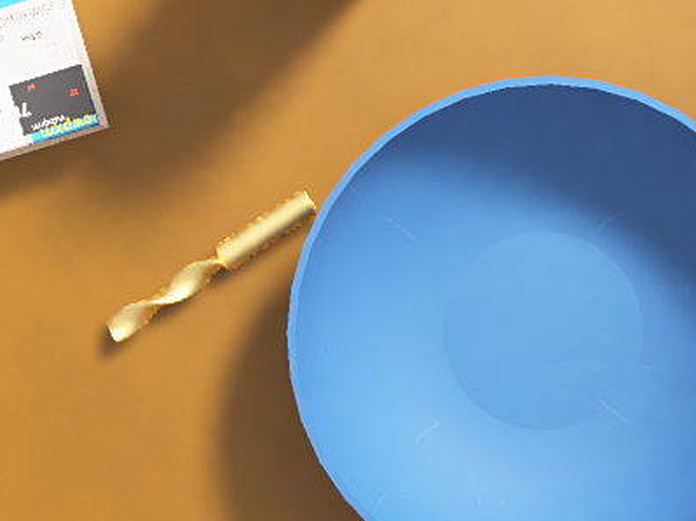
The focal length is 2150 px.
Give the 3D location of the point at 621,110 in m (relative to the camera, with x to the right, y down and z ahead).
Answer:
(0.104, -0.057, 0.817)

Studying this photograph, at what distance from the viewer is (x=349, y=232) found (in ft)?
2.73

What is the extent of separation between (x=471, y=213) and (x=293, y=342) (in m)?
0.10

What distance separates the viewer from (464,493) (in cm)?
84.5

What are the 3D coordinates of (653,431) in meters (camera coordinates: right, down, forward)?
(0.121, 0.068, 0.848)

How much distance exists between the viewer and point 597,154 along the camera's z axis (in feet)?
2.75

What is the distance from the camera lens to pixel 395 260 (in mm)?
850

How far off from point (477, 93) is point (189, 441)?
0.19 meters

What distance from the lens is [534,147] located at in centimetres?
84.1

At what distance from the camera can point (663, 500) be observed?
0.83 metres

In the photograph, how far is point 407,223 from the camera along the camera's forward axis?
2.781 ft

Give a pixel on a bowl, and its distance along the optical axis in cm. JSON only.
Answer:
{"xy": [548, 335], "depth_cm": 85.5}

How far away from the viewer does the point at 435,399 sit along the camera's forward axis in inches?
33.71
